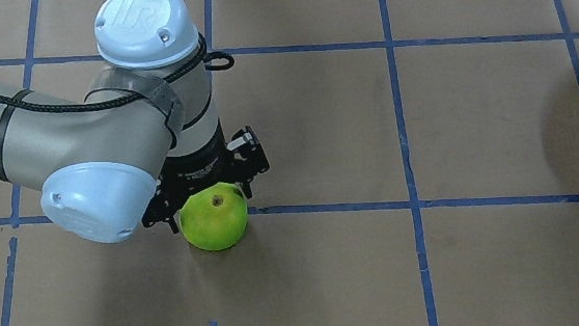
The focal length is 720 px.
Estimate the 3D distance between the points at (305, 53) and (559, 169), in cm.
35.1
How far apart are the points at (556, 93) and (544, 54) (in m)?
0.06
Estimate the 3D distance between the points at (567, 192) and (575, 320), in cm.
16.0
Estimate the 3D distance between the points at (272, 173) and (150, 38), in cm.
40.5
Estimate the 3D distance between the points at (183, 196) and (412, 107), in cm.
36.7
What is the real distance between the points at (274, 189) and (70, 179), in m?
0.43
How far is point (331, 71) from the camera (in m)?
0.95
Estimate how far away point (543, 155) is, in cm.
89.7
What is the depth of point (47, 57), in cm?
99.2
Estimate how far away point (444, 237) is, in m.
0.86
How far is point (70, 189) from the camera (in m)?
0.51
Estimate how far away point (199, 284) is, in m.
0.85
